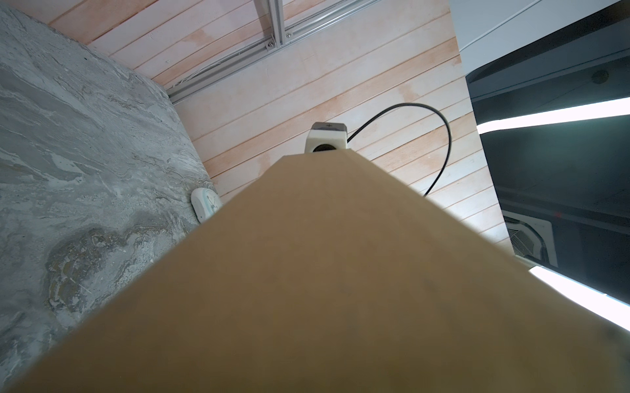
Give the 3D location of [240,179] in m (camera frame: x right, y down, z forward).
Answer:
(-0.238, -0.076, 0.777)

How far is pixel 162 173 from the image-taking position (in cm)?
47.2

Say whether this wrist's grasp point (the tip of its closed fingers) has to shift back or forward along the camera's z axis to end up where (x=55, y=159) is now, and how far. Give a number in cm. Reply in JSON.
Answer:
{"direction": "forward", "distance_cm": 18.0}

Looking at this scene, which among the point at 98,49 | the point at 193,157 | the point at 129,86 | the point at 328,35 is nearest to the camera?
the point at 98,49

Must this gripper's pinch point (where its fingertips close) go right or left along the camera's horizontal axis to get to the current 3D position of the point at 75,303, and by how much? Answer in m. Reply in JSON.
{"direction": "left", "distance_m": 0.247}

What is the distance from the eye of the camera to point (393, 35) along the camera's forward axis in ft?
2.432

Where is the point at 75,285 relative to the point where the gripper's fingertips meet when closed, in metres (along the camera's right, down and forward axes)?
(-0.253, 0.033, 0.147)

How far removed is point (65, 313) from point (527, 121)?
2.287m

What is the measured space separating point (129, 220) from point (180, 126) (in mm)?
401

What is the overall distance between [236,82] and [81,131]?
1.586 feet

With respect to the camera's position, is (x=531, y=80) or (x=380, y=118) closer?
(x=380, y=118)

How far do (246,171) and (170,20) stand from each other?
0.408 meters

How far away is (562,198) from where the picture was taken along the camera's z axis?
1.904 meters

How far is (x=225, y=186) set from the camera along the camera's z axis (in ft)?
2.547

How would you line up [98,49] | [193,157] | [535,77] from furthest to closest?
[535,77], [193,157], [98,49]

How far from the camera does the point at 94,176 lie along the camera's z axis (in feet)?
1.039

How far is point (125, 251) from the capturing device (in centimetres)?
31.5

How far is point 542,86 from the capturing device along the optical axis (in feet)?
5.624

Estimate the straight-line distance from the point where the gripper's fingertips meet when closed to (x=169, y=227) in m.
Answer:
0.425

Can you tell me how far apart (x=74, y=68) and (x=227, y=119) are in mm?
395

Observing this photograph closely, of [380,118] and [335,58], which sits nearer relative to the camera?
[335,58]

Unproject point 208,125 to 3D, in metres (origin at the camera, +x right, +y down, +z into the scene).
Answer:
(-0.331, -0.241, 0.735)

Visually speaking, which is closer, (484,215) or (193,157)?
(193,157)

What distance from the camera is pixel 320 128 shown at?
18.2 cm

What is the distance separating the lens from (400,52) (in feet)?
2.473

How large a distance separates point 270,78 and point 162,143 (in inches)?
15.34

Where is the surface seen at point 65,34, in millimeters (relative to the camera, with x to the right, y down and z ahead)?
(-415, -270, 377)
